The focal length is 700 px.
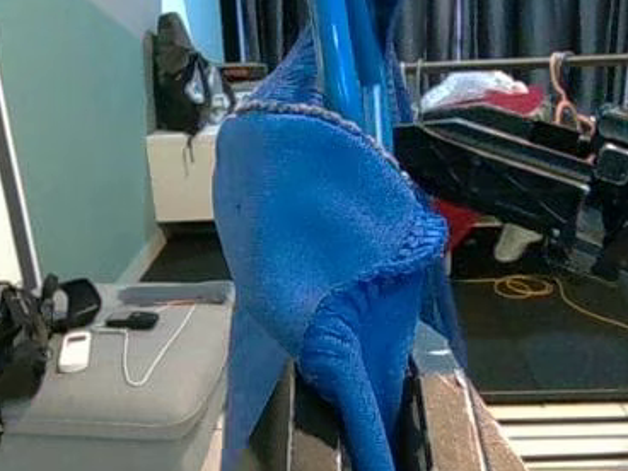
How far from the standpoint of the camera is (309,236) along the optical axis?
8.4 centimetres

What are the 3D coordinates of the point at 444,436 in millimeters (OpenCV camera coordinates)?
(14, 21, 73)

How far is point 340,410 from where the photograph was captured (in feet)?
0.235

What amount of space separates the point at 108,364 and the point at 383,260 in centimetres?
114.8

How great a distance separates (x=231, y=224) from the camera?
97 mm

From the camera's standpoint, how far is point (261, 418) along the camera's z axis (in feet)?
0.244

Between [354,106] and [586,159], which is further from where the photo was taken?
[586,159]

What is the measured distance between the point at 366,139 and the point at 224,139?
0.025 m

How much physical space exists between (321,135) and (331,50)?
1.9 centimetres

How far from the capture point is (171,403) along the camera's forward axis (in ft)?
3.546

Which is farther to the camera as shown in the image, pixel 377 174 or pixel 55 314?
pixel 55 314

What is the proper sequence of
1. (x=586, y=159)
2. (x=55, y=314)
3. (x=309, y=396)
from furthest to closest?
(x=55, y=314), (x=586, y=159), (x=309, y=396)

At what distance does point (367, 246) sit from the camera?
0.270 ft

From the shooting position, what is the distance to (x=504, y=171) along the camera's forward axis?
8.15 inches

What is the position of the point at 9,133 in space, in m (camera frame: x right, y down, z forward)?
(-0.648, -0.215, 1.470)

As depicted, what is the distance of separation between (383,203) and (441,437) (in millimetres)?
29

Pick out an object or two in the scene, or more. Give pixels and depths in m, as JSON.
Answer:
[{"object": "grey bench", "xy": [65, 383], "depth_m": 1.109}]

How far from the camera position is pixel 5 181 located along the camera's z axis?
1.447 meters
